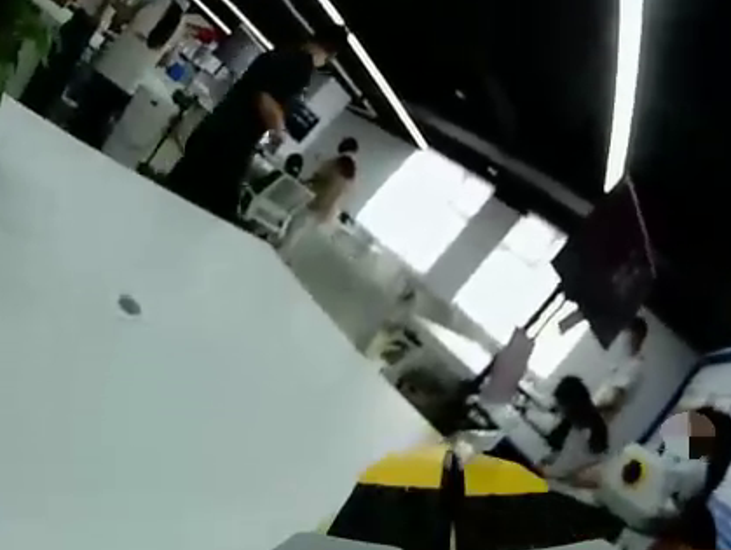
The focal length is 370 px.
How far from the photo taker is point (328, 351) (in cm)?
87.8

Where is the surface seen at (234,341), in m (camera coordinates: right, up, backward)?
(-0.234, -0.112, -0.616)

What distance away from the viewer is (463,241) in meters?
4.93

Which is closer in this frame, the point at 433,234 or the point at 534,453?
the point at 534,453

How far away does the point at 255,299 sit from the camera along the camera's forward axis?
32.82 inches

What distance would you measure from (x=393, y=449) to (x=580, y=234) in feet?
2.16

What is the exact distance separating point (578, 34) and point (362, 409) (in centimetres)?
239.5

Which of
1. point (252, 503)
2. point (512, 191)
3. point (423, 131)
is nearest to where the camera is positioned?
point (252, 503)

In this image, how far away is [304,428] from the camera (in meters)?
0.53

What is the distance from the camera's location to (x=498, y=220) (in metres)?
4.80

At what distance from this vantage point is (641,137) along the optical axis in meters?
1.96

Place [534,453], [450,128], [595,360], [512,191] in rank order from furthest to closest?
[512,191]
[450,128]
[595,360]
[534,453]

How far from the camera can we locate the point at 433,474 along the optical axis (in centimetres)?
9.2

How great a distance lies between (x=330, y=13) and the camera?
3.31m

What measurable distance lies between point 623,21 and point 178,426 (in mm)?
1948

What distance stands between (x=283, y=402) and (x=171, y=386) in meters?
0.20

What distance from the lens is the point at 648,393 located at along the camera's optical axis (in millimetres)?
3103

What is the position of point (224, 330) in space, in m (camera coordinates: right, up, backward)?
(-0.253, -0.095, -0.616)

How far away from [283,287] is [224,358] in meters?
0.51

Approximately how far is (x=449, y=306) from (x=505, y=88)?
282.5 centimetres

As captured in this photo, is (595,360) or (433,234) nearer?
(595,360)

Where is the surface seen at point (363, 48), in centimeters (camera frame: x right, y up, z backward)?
(-16.4, 263.5, -377.4)

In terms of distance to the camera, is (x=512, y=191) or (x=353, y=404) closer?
(x=353, y=404)
